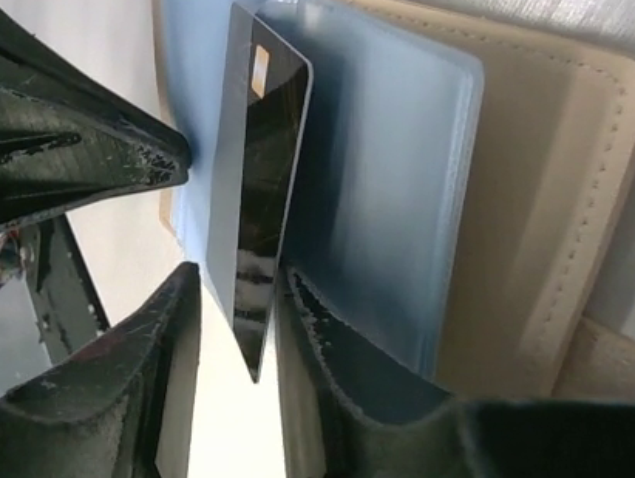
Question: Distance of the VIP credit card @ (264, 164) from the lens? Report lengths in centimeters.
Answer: 13.6

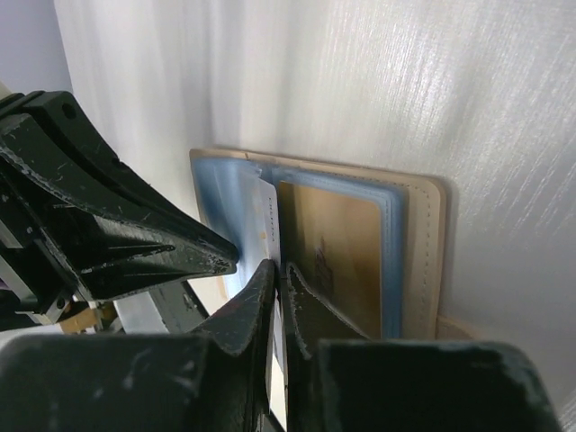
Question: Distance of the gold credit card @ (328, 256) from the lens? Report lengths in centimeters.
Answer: 13.2

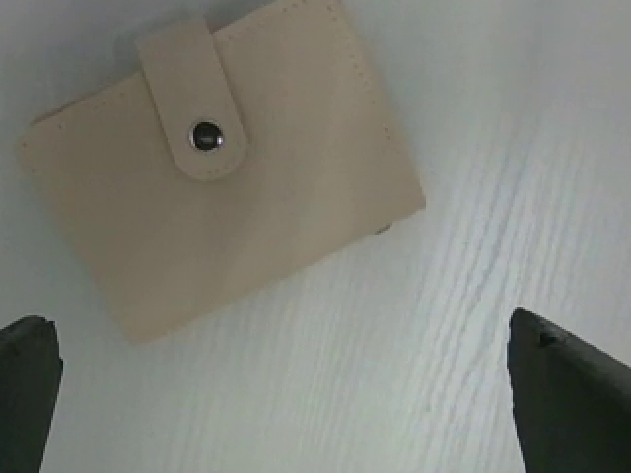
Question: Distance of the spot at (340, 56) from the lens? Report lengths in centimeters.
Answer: 23.1

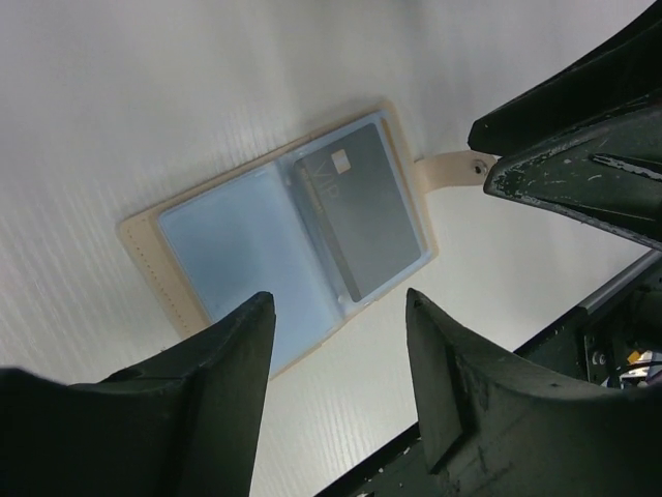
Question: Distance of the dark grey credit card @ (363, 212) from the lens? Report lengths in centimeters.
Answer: 22.6

